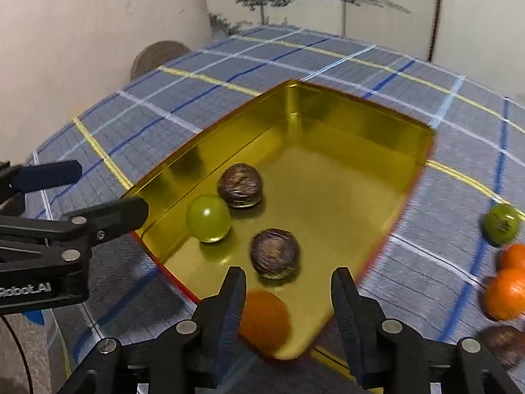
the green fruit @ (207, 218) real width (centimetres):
3.5
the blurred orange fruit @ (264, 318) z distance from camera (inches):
6.9
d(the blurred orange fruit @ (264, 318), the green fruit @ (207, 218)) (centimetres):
8.2
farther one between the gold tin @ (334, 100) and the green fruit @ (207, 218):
gold tin
